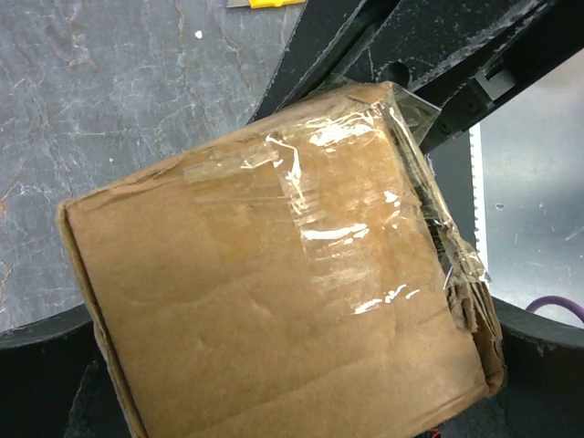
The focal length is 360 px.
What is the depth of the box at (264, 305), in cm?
7.3
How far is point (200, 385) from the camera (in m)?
0.068
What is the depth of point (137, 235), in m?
0.069
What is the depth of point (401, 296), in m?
0.074
